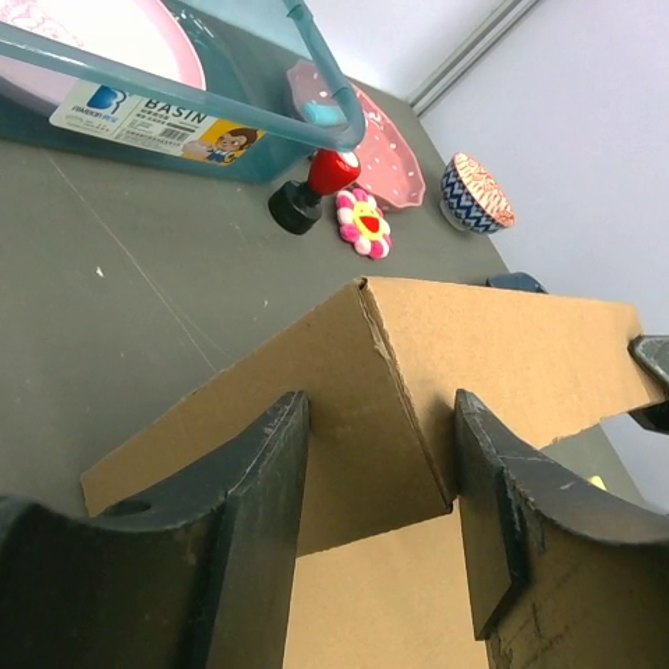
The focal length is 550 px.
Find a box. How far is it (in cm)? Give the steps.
Location: (382, 356)
Opposite edges: (310, 312), (420, 522)
Span in pixels = √((420 - 310)² + (522 - 312)²) = 237 px
Actual span ≈ 6.0 cm
Depth = focal length · actual span / span in pixels = 550 · 6.0 / 237 = 13.9 cm
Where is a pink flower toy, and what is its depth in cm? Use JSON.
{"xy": [360, 216], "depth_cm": 50.5}
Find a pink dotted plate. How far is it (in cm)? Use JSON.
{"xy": [390, 177], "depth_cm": 62.0}
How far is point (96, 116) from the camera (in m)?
0.296
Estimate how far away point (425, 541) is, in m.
0.376
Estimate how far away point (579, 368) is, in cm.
23.1
